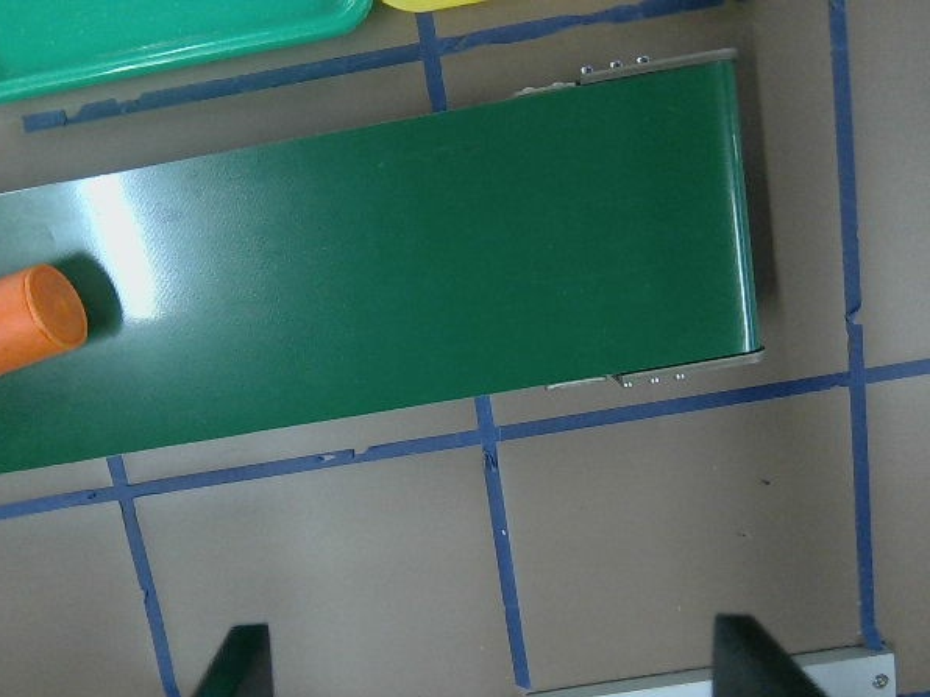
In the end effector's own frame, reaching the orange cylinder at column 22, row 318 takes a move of 22cm left, 6cm up and 21cm forward.
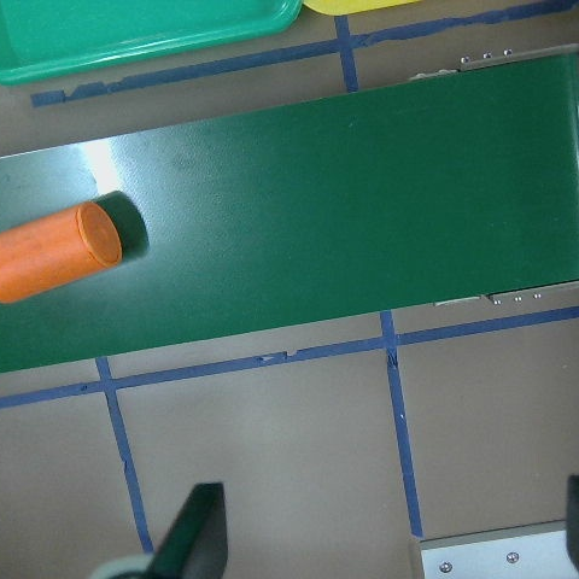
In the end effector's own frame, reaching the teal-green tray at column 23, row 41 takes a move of 26cm left, 22cm up and 29cm forward.
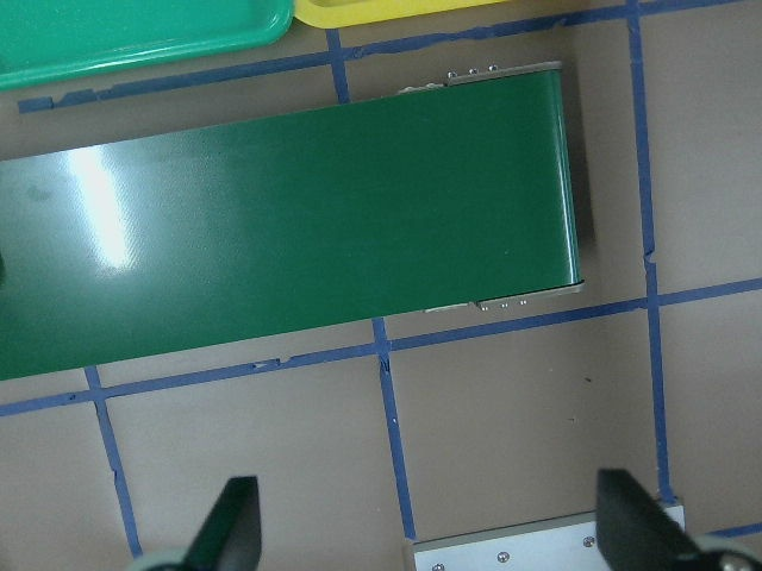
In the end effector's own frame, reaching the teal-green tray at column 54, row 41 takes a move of 26cm left, 21cm up and 28cm forward.
